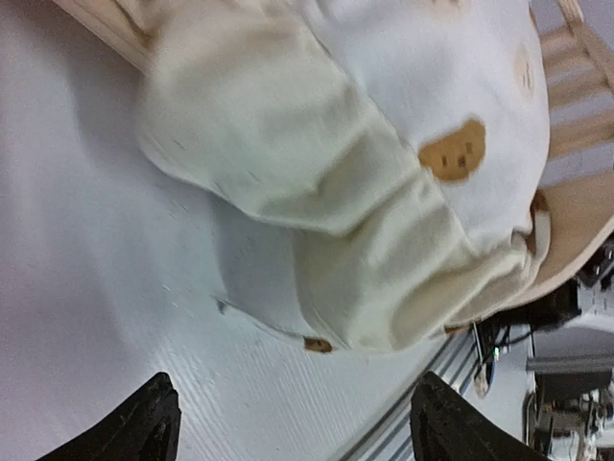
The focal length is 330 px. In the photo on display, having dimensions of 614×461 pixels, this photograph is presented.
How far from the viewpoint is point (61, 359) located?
0.147 metres

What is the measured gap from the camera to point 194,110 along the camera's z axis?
110 millimetres

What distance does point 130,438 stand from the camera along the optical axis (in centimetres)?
6.3

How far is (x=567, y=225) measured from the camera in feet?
0.592

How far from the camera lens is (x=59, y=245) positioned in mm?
161

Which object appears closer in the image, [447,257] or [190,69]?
[190,69]

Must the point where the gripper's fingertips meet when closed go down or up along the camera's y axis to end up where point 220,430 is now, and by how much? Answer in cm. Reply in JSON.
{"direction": "down", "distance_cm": 9.2}

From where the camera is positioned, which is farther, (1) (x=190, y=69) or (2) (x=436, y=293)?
(2) (x=436, y=293)

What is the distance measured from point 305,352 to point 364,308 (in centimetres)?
11.3

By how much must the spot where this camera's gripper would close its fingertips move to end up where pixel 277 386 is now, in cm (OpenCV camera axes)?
(-1.5, 7.1, 14.0)

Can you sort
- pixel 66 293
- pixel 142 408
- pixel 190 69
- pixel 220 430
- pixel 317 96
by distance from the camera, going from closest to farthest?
pixel 142 408
pixel 190 69
pixel 317 96
pixel 66 293
pixel 220 430

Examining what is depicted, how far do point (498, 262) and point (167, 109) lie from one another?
18.6 cm

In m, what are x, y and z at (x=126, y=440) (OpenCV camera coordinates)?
(-0.042, 0.053, 0.061)

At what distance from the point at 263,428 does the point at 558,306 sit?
443 millimetres

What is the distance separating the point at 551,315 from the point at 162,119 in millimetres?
534

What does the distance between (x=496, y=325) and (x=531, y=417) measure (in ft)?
1.446

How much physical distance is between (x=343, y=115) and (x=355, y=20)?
0.042 metres

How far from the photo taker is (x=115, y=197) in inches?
7.45

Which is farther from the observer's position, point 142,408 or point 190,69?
point 190,69

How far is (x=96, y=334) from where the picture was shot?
0.164 m

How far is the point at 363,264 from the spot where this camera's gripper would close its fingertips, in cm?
8.0

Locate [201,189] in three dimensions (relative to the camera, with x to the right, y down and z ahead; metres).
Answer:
(-0.070, -0.026, 0.229)

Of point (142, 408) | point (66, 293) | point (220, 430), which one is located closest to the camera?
point (142, 408)

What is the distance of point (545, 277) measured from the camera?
6.92 inches

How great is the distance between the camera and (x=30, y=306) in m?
0.142

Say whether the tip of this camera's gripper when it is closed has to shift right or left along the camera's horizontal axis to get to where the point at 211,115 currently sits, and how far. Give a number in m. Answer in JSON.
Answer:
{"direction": "left", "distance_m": 0.031}

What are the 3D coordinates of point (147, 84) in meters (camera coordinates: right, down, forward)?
(-0.054, -0.050, 0.101)
